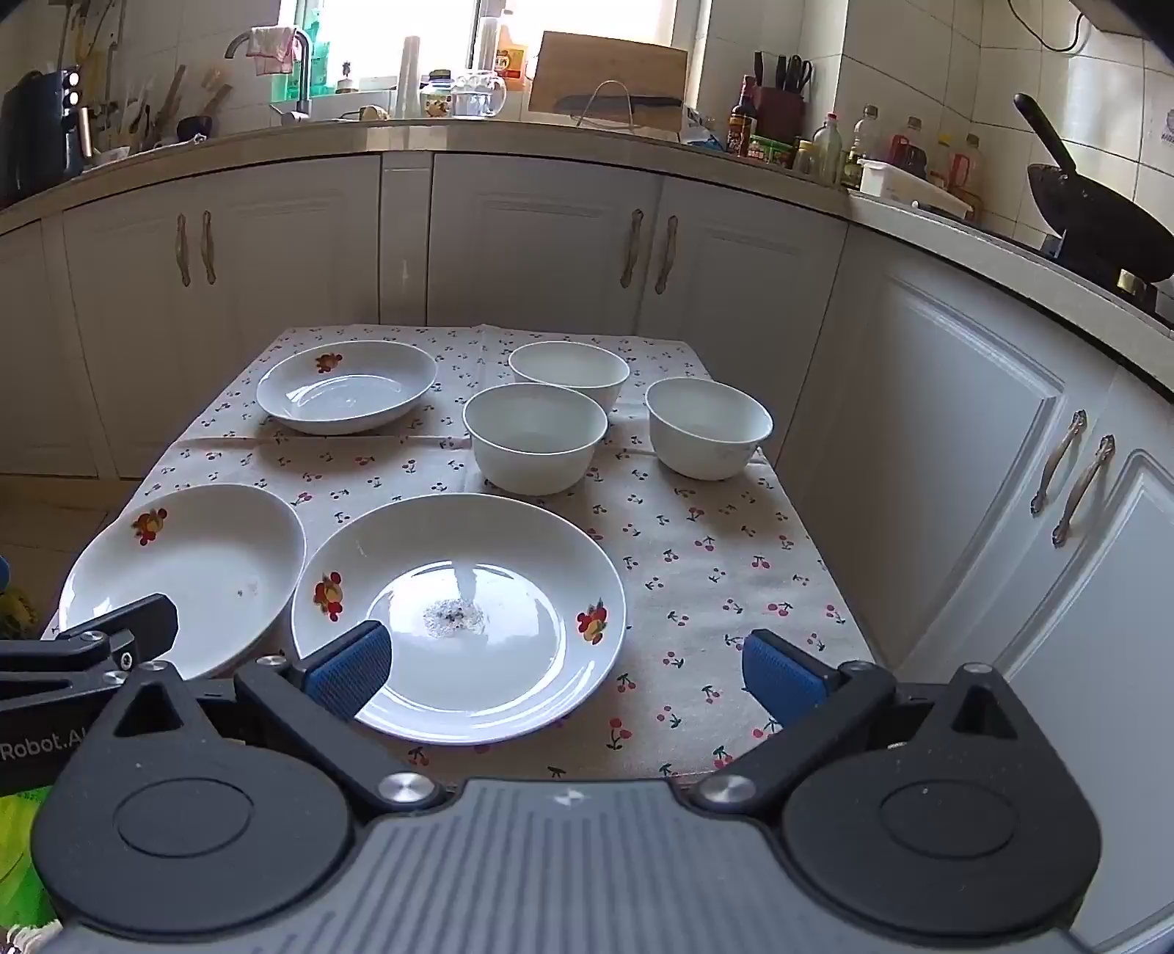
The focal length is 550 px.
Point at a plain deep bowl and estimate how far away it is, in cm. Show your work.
Position in the image: (588, 369)
Edges: (516, 349), (622, 386)
Size in the image = √((622 − 516)² + (386 − 349)²) = 112 px
Physical size ≈ 10.8 cm
Depth = focal length × physical size ÷ size in the image = 550 × 10.8 ÷ 112 = 53.0 cm
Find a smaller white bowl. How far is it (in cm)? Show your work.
Position in the image: (536, 435)
Edges: (471, 435), (596, 443)
Size in the image = √((596 − 471)² + (443 − 435)²) = 125 px
Physical size ≈ 9.8 cm
Depth = focal length × physical size ÷ size in the image = 550 × 9.8 ÷ 125 = 43.1 cm
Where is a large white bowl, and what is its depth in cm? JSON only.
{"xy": [340, 385], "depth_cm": 52.5}
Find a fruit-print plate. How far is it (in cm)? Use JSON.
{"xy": [499, 604], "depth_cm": 31.5}
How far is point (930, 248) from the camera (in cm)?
58.5
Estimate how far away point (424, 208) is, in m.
0.79
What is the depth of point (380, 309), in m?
0.89
